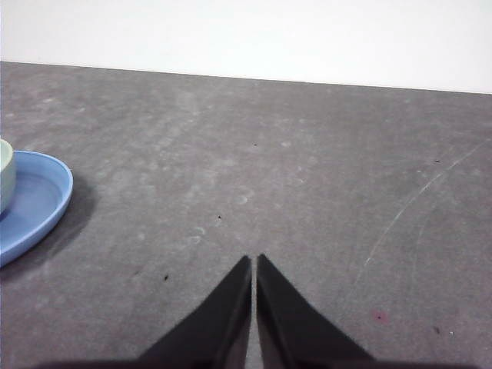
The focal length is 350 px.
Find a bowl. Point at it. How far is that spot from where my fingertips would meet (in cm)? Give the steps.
Where the fingertips would meet: pixel (254, 266), depth ≈ 12.3 cm
Bowl: pixel (4, 173), depth ≈ 28.6 cm
Forward = object depth − fingertip depth = 28.6 − 12.3 = 16.3 cm
Right of the fingertips ≈ -20.4 cm
Down from the fingertips ≈ -3.8 cm
Total distance = √(forward² + right² + down²) = √(16.3² + (-20.4)² + (-3.8)²) = 26.4 cm
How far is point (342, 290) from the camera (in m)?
0.26
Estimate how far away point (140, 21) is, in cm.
69.0
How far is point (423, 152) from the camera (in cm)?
45.3
